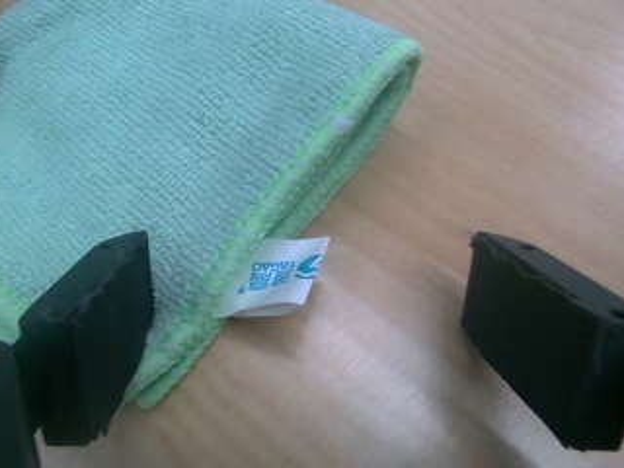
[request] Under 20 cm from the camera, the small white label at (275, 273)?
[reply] Yes.
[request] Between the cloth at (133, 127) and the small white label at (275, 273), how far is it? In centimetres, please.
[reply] Straight line: 5.3 cm.
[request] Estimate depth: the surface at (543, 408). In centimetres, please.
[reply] Its depth is about 7.3 cm.
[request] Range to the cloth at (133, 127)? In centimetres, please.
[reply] I'd estimate 10.3 cm.
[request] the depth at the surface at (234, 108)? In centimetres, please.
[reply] Estimated at 10.0 cm.
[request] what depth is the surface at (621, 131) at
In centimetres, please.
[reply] 13.9 cm from the camera.
